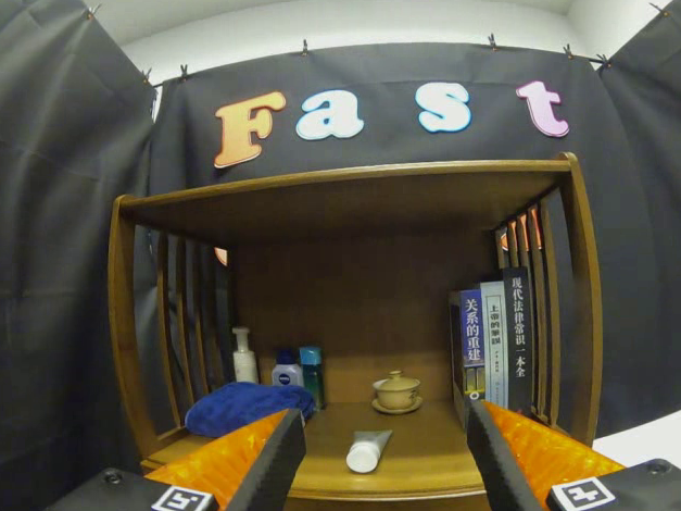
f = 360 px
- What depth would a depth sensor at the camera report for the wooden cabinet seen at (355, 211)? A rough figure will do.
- 0.53 m.
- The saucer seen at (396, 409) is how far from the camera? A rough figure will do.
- 0.58 m.
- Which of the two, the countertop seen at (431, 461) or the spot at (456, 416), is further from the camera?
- The spot at (456, 416).
